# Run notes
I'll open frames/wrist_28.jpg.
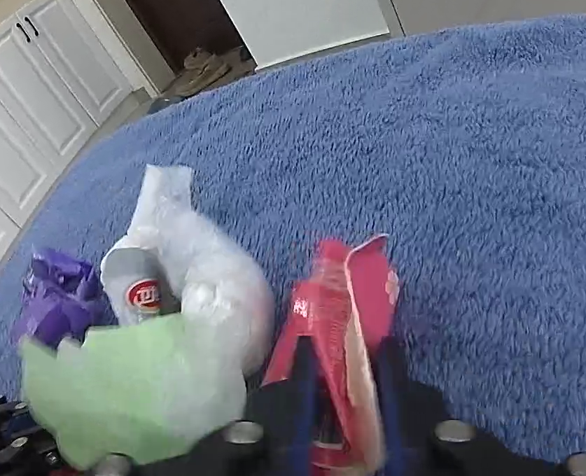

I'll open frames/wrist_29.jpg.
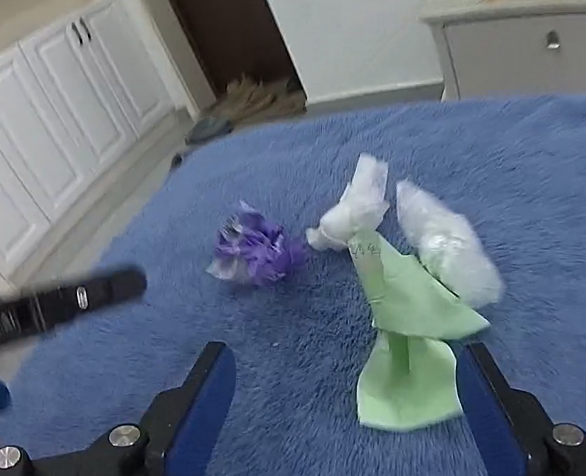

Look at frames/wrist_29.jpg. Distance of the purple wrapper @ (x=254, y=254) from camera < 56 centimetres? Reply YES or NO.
YES
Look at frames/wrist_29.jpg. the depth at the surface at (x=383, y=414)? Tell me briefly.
18.2 centimetres.
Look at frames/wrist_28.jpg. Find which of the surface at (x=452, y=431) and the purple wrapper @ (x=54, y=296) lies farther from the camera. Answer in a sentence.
The purple wrapper @ (x=54, y=296) lies farther out.
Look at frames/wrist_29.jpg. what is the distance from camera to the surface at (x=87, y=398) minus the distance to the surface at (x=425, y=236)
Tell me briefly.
5.6 centimetres farther.
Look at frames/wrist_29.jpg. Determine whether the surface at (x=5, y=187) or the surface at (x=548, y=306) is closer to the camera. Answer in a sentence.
That would be the surface at (x=548, y=306).
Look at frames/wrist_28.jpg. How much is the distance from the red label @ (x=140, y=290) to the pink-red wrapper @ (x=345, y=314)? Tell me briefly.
9.0 centimetres
